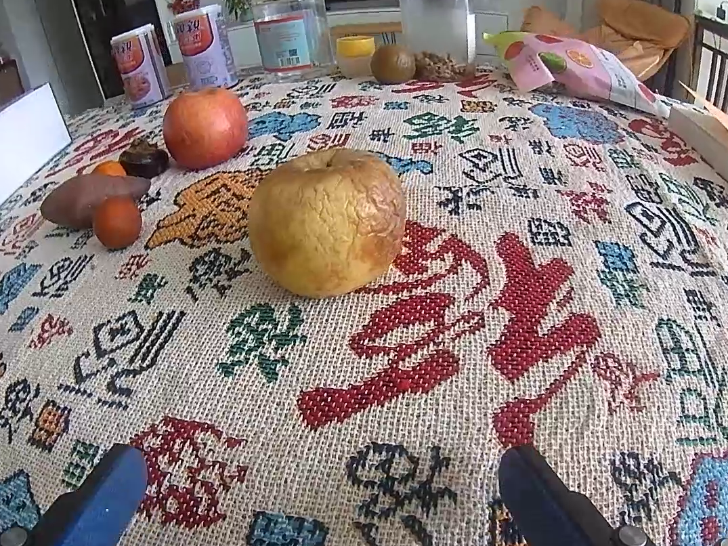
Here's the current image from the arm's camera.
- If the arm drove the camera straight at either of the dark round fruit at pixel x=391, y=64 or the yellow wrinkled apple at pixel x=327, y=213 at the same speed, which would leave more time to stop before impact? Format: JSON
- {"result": "the dark round fruit"}
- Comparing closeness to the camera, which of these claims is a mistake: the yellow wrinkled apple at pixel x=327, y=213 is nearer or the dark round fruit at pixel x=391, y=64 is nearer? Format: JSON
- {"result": "the dark round fruit is nearer"}
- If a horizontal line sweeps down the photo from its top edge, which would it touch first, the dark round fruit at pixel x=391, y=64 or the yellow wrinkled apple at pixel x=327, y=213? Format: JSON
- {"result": "the dark round fruit"}
